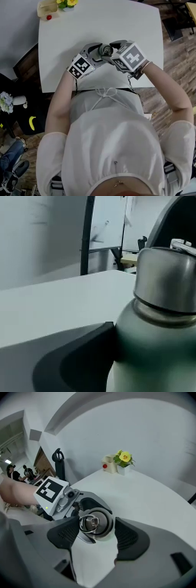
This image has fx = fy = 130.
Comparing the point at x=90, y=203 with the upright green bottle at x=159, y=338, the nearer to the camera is the upright green bottle at x=159, y=338.
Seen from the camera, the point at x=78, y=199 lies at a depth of 106 centimeters.
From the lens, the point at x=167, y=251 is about 6 centimeters away.
